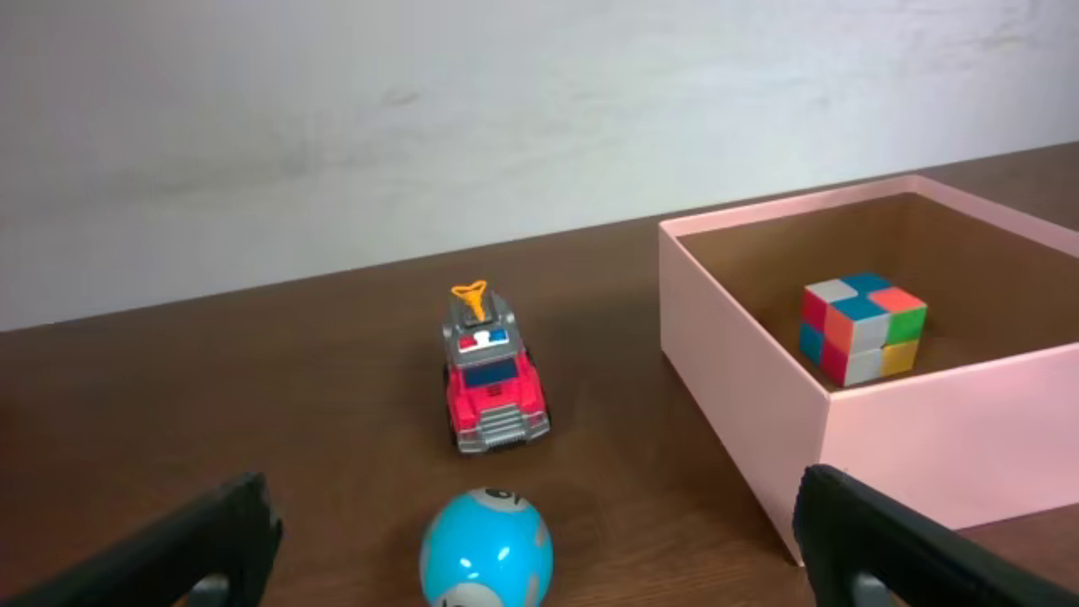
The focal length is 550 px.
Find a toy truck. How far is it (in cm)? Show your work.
Location: (499, 415)
Edge pixels: (466, 287), (505, 445)
Size in the image = sqrt((505 - 466)**2 + (445 - 287)**2) = 163 px
Real size ~ 10.6 cm
Distance = focal length * real size / size in the image = 550 * 10.6 / 163 = 35.8 cm
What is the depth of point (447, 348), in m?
0.34
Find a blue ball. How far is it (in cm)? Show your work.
Location: (484, 555)
Edge pixels: (422, 547), (550, 547)
Size in the image = 550 - 422 = 128 px
Real size ~ 5.6 cm
Distance = focal length * real size / size in the image = 550 * 5.6 / 128 = 24.1 cm
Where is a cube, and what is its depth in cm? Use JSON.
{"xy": [864, 317], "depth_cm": 32.9}
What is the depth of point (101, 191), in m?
0.55
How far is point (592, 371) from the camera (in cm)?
40.8
